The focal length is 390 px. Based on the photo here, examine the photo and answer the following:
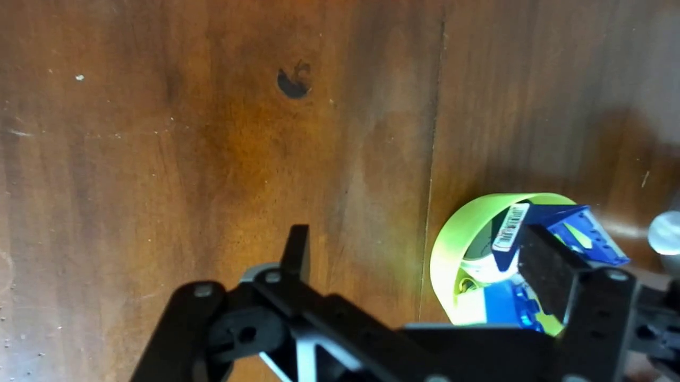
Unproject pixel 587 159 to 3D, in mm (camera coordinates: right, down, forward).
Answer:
(197, -27, 314)

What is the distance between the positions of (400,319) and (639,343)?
0.626 feet

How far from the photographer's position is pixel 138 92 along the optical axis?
0.663ft

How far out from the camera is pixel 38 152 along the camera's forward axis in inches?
7.65

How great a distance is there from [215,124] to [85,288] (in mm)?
116

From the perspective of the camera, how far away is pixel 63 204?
0.203 metres

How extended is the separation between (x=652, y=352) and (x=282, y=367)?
4.25 inches

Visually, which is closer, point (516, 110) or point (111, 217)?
point (111, 217)

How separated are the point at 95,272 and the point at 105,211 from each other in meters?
0.036

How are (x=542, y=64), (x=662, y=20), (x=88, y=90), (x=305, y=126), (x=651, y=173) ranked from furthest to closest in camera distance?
(x=651, y=173), (x=662, y=20), (x=542, y=64), (x=305, y=126), (x=88, y=90)

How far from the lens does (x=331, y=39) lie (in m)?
0.228

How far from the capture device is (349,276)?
0.269 meters

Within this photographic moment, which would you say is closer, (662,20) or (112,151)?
(112,151)

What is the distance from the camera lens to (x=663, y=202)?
13.92 inches

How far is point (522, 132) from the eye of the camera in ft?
0.944

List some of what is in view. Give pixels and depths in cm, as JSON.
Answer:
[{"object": "white strip", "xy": [511, 226], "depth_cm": 23.9}]

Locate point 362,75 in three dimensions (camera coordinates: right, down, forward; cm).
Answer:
(1.2, -7.3, 23.8)

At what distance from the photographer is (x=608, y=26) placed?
29.2 cm
